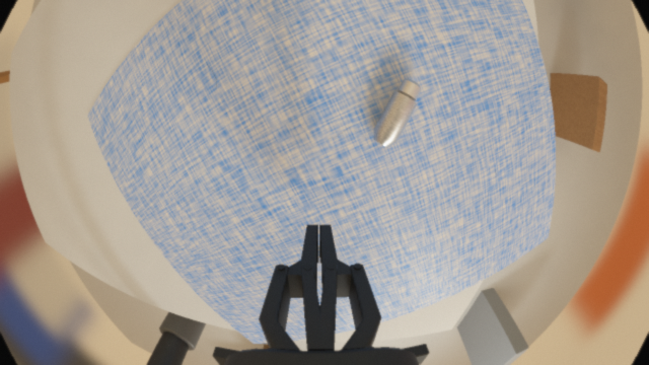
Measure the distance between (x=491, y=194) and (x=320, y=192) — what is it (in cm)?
17.8

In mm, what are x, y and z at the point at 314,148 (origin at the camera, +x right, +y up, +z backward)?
(-8, 27, -178)

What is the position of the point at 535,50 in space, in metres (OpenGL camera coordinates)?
(0.221, 0.138, -0.125)

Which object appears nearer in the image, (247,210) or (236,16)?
(236,16)

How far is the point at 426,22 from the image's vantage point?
134 millimetres

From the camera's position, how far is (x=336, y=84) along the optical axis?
0.158m

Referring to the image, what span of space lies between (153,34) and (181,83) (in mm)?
70

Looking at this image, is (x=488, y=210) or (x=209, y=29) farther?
(x=488, y=210)

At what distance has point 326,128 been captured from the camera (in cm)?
17.1

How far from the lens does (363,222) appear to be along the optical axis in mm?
202

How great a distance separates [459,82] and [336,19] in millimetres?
114

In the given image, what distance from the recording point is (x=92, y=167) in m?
0.195

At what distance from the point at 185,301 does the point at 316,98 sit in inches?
14.24

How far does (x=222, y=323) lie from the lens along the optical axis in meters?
0.292

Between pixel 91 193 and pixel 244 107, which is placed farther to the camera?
pixel 91 193

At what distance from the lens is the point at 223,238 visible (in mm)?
217

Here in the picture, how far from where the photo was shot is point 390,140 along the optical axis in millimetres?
154
